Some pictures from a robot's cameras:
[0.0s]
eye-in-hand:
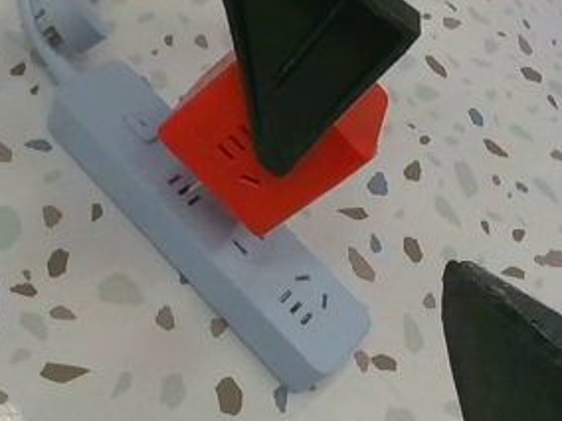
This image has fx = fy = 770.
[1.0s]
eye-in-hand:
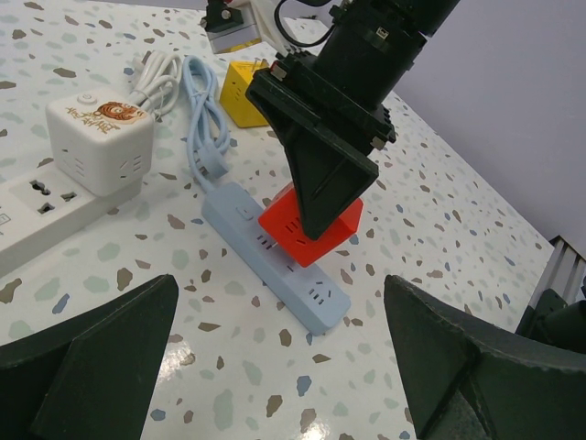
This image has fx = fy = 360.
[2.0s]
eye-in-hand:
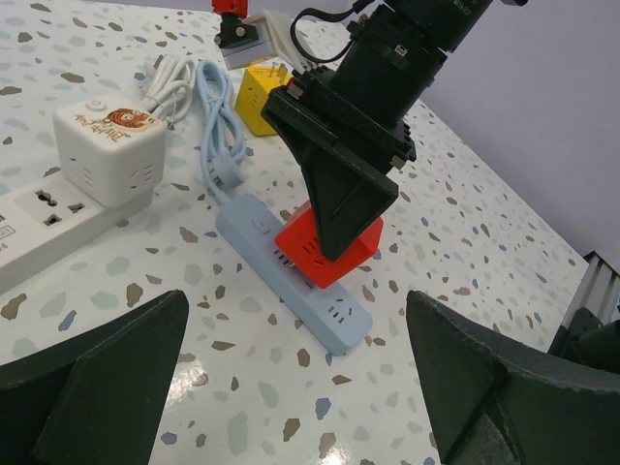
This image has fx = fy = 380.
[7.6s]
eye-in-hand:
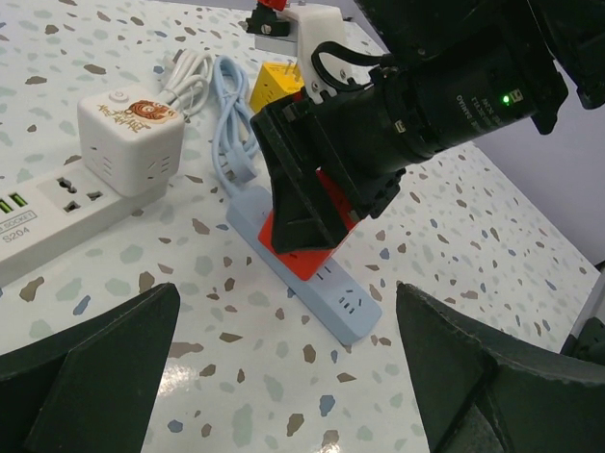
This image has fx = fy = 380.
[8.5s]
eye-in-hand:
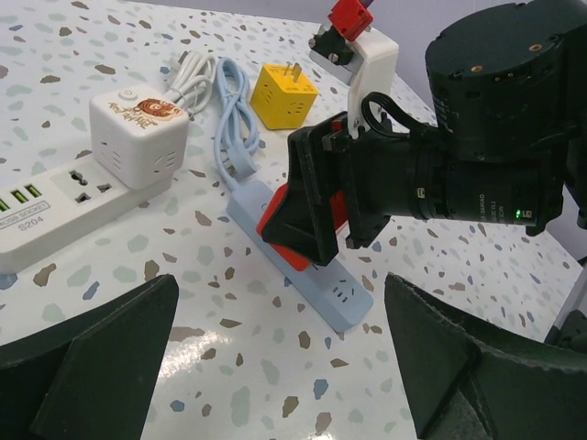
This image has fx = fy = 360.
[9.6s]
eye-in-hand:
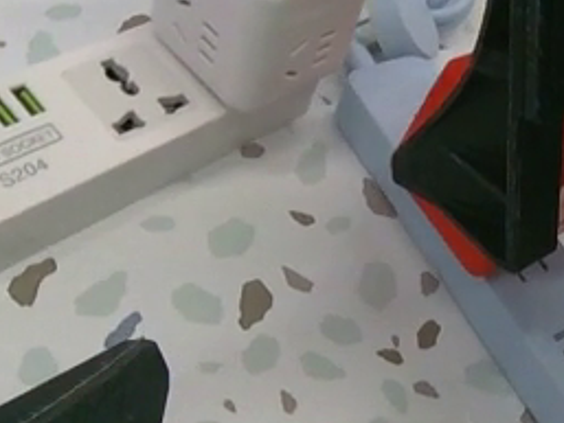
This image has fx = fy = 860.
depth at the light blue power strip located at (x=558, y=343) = 30.7 cm
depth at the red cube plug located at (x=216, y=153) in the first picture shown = 28.7 cm
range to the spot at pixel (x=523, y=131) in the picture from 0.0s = 53.9 cm
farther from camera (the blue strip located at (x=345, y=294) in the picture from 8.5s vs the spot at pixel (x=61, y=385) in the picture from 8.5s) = The blue strip located at (x=345, y=294) in the picture from 8.5s
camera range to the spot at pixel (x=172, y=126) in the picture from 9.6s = 31.6 cm
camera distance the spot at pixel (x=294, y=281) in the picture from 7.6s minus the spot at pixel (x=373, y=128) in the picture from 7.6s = 11.2 cm
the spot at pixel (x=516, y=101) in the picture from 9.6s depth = 22.8 cm
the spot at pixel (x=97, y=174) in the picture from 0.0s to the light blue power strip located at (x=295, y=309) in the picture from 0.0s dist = 10.7 cm
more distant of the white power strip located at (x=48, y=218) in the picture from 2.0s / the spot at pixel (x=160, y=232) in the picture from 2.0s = The spot at pixel (x=160, y=232) in the picture from 2.0s
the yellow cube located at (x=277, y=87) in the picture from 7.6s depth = 44.1 cm
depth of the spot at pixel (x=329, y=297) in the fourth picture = 32.9 cm
